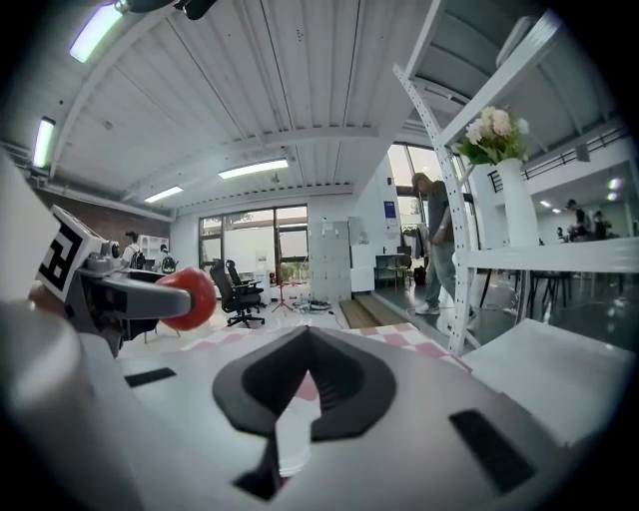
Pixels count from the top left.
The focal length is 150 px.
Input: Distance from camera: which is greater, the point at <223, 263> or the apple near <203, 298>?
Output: the point at <223, 263>
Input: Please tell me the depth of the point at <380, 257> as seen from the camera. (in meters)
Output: about 3.239 meters
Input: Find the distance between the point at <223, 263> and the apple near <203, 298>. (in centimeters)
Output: about 250.3 centimeters
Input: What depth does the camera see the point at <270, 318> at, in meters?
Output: about 2.543 meters
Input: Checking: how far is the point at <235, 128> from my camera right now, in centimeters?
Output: about 161.5 centimeters
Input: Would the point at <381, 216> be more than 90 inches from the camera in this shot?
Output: yes
